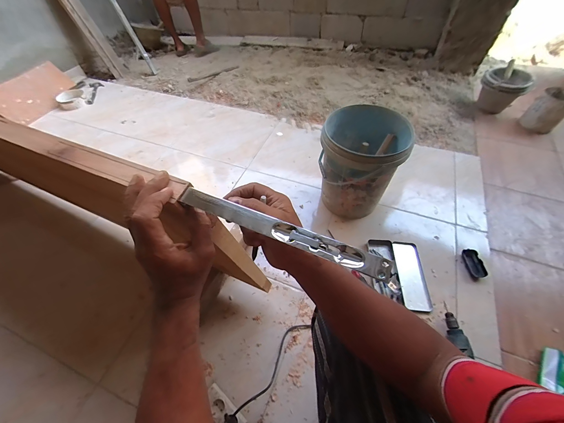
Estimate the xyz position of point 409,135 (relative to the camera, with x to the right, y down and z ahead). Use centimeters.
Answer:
(45.7, -27.1, 86.7)

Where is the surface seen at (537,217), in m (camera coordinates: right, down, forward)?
(1.146, 0.027, 1.088)

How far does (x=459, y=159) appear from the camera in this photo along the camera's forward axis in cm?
128.9

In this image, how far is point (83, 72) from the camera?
1920 millimetres

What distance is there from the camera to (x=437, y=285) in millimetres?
876

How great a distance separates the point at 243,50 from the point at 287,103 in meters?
0.933

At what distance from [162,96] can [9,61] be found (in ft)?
2.910

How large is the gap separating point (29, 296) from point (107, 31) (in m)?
2.164

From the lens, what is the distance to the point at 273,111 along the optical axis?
1596 millimetres

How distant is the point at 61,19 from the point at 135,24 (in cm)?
55.7

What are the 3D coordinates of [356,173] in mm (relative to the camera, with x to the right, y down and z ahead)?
(255, -131, 832)

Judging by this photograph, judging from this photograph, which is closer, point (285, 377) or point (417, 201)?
point (285, 377)

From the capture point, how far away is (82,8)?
172.1 cm

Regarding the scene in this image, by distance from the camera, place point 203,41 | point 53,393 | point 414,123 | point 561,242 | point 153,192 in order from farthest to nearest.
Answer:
point 203,41
point 414,123
point 561,242
point 53,393
point 153,192

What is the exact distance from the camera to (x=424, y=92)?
5.521ft

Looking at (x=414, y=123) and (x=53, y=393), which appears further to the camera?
(x=414, y=123)

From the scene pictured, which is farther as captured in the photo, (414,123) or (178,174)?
(414,123)

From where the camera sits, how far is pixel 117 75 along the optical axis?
6.395 feet

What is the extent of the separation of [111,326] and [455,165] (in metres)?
1.706

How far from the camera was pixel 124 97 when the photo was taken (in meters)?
1.721

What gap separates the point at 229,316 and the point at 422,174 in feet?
3.806

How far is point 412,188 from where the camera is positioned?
3.738 ft

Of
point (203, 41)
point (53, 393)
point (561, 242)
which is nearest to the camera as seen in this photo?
point (53, 393)
